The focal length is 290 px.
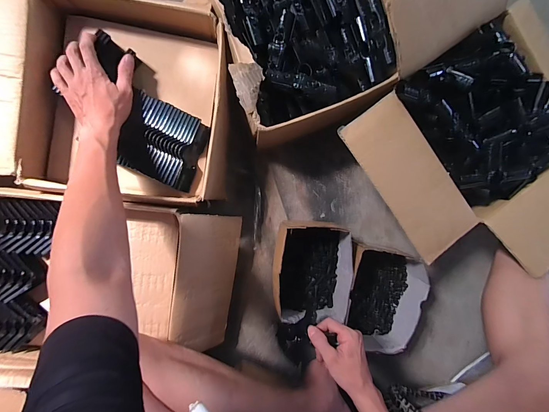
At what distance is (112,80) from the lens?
1.554 feet

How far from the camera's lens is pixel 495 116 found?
1.754 feet

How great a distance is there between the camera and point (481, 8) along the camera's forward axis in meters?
0.510

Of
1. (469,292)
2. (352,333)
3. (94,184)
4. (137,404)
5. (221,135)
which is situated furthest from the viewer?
(469,292)

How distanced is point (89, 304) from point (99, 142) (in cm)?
24.2

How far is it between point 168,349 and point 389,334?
1.517ft

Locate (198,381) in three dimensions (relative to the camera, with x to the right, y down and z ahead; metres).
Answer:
(-0.115, 0.264, 0.434)

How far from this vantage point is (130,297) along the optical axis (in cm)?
31.9

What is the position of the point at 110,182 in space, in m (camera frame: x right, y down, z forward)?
(-0.223, -0.032, 0.392)

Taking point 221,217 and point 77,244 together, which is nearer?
point 77,244

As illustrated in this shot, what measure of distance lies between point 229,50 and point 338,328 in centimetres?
51.1

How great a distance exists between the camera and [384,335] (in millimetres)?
639

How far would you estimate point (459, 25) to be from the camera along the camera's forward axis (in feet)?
1.687

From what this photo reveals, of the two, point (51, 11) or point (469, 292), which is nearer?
point (51, 11)

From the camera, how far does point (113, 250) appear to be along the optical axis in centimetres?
33.6

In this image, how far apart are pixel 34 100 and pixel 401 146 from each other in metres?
0.614

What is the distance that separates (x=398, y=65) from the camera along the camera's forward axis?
50.0cm

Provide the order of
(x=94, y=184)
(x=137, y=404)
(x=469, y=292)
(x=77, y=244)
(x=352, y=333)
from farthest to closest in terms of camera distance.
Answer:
(x=469, y=292), (x=352, y=333), (x=94, y=184), (x=77, y=244), (x=137, y=404)

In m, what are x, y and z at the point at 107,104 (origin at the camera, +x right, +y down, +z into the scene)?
(-0.260, -0.158, 0.448)

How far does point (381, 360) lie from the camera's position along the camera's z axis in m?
0.713

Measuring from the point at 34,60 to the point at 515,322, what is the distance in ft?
2.982

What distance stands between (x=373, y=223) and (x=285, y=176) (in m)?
0.236
